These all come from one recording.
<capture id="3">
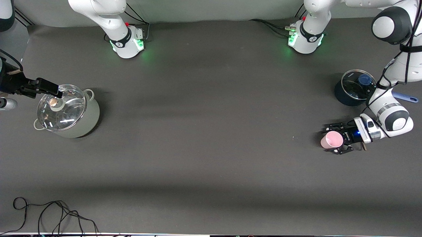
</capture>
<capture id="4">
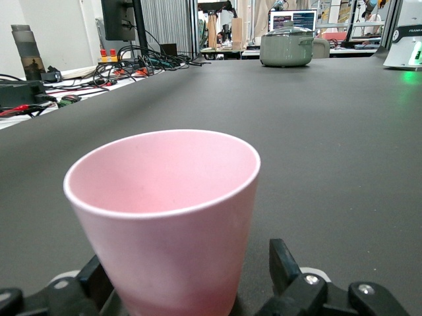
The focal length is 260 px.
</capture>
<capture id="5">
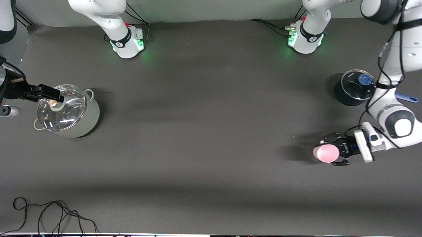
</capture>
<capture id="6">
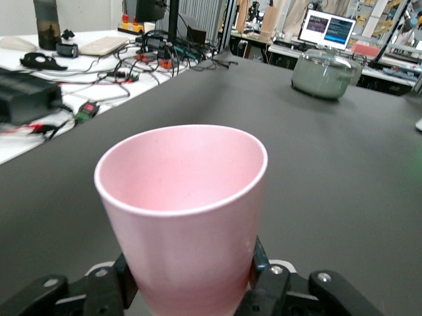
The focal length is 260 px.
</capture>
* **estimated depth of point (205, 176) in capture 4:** 137 mm
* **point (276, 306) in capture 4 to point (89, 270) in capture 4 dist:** 85 mm
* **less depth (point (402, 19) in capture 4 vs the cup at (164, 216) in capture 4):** The cup at (164, 216) in capture 4
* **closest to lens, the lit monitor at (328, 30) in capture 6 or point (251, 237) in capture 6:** Point (251, 237) in capture 6
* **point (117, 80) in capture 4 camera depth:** 1016 mm
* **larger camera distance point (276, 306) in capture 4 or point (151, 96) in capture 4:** Point (151, 96) in capture 4
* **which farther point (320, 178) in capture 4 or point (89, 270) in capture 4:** Point (320, 178) in capture 4
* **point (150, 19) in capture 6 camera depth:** 1089 mm
